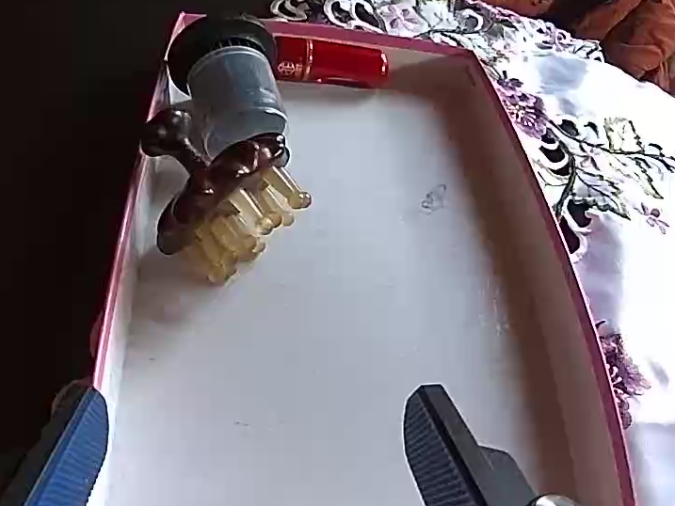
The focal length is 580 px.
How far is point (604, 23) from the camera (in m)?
0.587
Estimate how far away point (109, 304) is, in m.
0.191
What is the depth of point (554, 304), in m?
0.230
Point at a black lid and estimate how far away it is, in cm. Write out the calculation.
Location: (212, 33)
Edge pixels: (167, 62), (268, 31)
Apparent size = √((268 − 167)² + (62 − 31)²) = 106 px
True size ≈ 5.3 cm
Depth = focal length × true size / apparent size = 580 × 5.3 / 106 = 29.0 cm
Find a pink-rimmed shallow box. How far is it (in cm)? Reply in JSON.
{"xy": [254, 462], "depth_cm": 19.0}
